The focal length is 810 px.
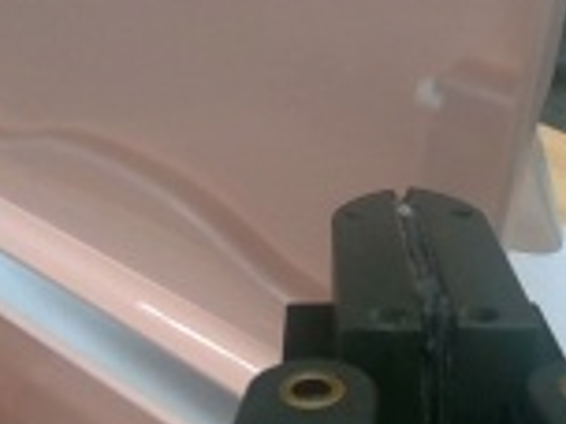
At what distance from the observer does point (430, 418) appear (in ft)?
0.256

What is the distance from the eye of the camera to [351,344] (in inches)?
3.07

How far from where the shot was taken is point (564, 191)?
41.8 cm

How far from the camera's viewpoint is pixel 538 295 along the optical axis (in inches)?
13.87

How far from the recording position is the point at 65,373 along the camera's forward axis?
0.738 feet

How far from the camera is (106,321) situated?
38.1cm

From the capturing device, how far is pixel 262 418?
0.067 m
